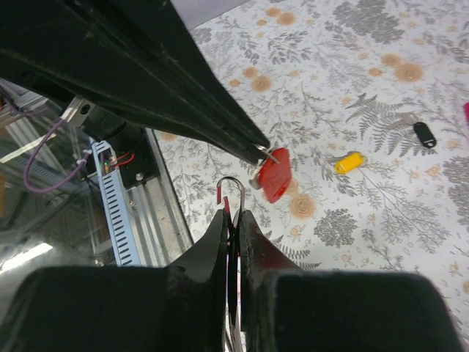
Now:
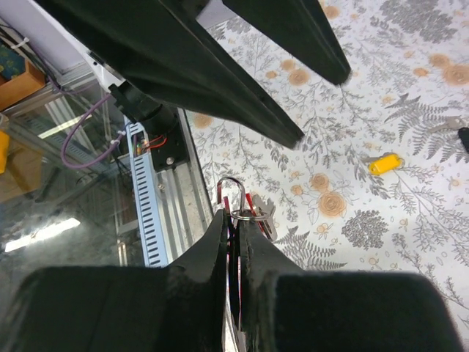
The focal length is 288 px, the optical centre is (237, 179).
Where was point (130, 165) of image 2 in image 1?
[99, 184]
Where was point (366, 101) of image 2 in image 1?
[327, 103]
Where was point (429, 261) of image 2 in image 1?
[397, 252]
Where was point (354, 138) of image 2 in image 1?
[318, 139]
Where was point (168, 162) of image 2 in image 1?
[138, 178]
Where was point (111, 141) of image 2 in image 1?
[78, 161]
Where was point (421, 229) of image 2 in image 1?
[388, 223]
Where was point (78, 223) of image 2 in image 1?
[48, 248]
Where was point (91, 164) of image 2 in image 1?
[60, 185]
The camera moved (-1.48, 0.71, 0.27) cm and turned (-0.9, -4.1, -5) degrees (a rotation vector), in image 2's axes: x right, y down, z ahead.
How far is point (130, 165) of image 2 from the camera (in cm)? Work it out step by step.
In image 1: (99, 184)
Lens distortion: small
With the camera's turn undone = (99, 184) rotated by (0.9, 4.1, 5) degrees = (124, 169)
Shift in x = 124 - 130 = -6 px, too small to triangulate
Estimated depth ≈ 56.3 cm
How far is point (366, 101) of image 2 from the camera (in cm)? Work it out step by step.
In image 1: (327, 103)
Lens distortion: small
With the camera's turn undone = (327, 103) rotated by (0.9, 4.1, 5) degrees = (357, 105)
Shift in x = 357 - 366 = -9 px, too small to triangulate
Estimated depth ≈ 49.7 cm
